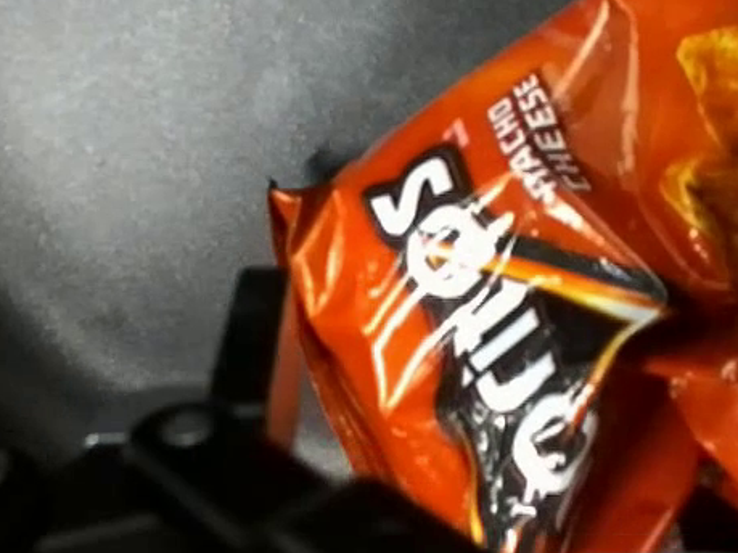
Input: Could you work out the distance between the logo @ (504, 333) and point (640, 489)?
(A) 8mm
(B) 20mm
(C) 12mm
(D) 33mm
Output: (D)
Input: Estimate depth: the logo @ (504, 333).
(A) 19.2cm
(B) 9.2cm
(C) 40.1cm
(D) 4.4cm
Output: (A)
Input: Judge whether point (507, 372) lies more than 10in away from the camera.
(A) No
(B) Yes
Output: (A)
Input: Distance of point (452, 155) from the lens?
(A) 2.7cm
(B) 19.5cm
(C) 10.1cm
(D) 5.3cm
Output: (B)
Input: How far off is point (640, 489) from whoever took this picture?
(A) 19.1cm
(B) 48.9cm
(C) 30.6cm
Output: (A)
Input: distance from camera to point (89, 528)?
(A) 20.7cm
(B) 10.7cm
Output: (B)
